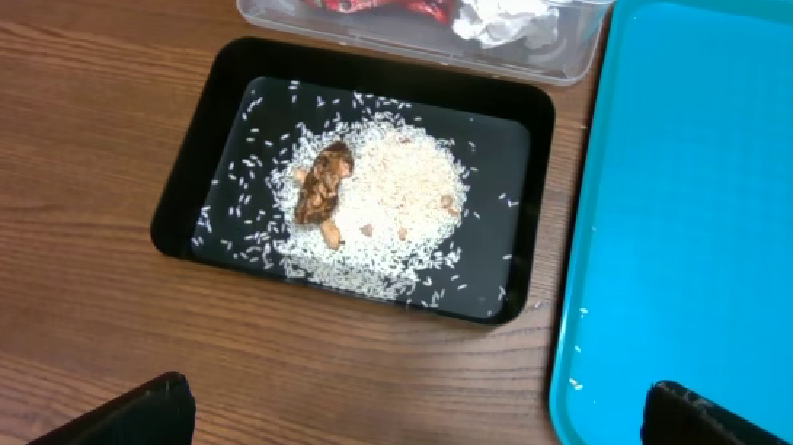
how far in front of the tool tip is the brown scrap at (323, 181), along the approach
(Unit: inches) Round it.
11 in.
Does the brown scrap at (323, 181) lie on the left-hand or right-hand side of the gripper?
Left.
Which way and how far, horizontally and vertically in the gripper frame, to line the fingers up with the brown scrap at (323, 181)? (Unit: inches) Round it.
3 in left, then 2 in down.
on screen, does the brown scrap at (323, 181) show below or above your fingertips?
Above.
